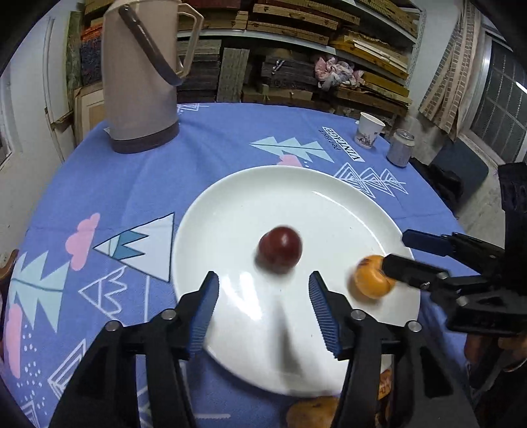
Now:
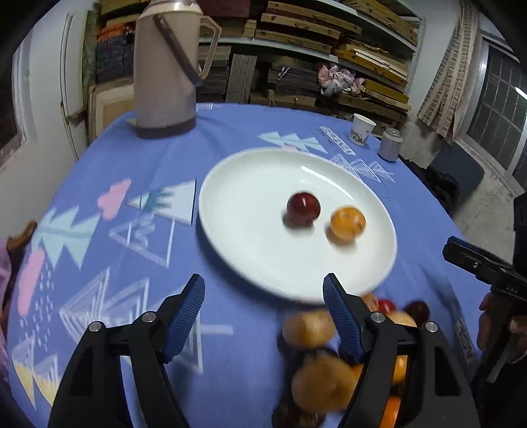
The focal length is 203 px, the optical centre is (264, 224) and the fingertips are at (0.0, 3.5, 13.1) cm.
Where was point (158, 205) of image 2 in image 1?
[130, 251]
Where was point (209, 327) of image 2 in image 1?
[204, 415]
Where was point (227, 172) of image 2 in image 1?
[209, 205]
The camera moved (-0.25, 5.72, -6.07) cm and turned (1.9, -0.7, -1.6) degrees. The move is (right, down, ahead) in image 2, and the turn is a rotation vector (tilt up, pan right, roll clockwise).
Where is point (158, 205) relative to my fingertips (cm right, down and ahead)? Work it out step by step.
Same point in image 1: (130, 251)
Lens distortion: too large to triangulate
Depth by eye ≈ 24.6 cm
Right of the camera ≈ -14.3 cm
Down from the camera ≈ -2.5 cm
Offset = (right, down, depth) - fingertips = (-14.3, -2.5, 24.6) - (0.0, 3.5, 13.1) = (-14.3, -6.0, 11.5) cm
Between the fingers? no
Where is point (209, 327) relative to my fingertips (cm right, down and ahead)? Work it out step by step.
Same point in image 1: (204, 415)
Lens distortion: too large to triangulate
Depth by eye ≈ 15.8 cm
Right of the camera ≈ -4.9 cm
Down from the camera ≈ 9.1 cm
Offset = (right, down, depth) - fingertips = (-4.9, 9.1, 15.8) - (0.0, 3.5, 13.1) = (-4.9, 5.6, 2.7) cm
Between the fingers? no
